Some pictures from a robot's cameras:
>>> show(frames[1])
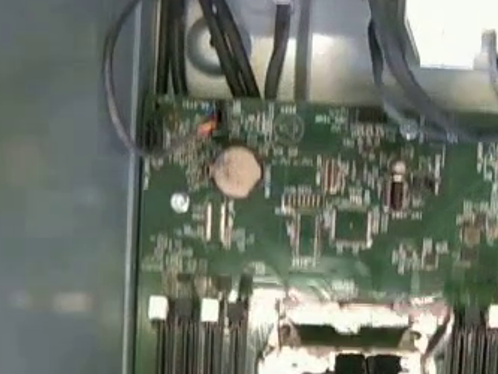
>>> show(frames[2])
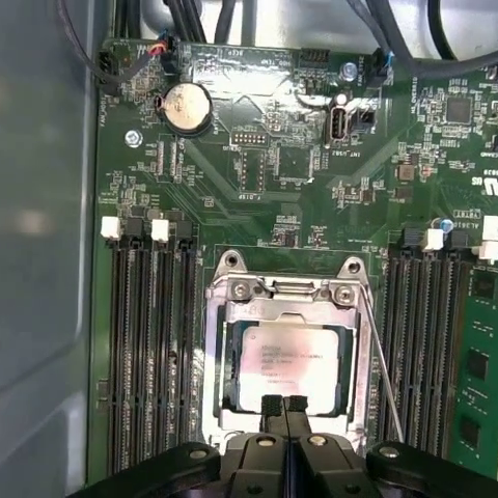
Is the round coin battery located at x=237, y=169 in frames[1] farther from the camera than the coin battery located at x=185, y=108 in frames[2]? yes
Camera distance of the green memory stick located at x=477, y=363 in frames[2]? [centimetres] roughly 17.3 cm
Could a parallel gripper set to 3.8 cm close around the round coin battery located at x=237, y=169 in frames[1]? yes
